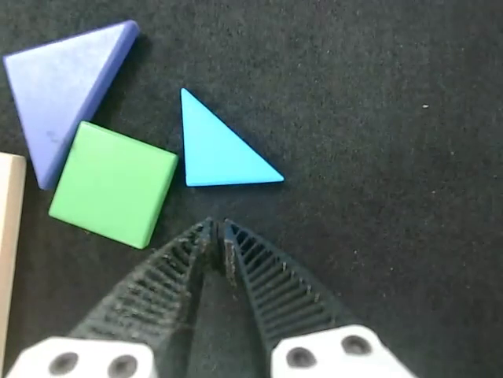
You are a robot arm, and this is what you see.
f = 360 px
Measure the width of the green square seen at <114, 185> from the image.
About 1.5 inches.
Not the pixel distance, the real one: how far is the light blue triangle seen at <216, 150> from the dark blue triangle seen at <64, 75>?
About 2.4 inches.
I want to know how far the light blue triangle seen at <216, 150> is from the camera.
About 5.0 inches.
